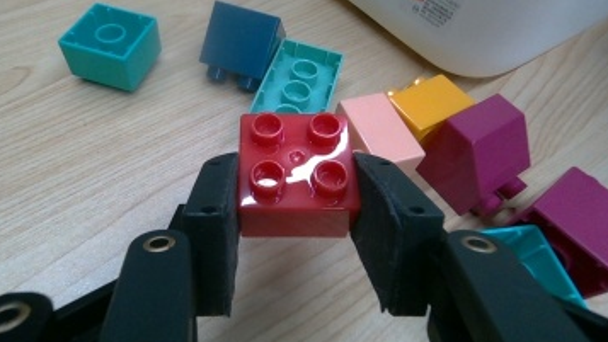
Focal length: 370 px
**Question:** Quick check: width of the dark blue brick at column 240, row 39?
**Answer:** About 33 millimeters

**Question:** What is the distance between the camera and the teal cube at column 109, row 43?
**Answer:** About 162 millimeters

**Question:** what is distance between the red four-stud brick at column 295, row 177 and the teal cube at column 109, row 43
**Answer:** About 115 millimeters

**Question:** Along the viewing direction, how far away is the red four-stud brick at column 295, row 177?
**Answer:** About 96 millimeters

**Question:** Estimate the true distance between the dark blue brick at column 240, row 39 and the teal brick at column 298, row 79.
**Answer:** About 32 millimeters

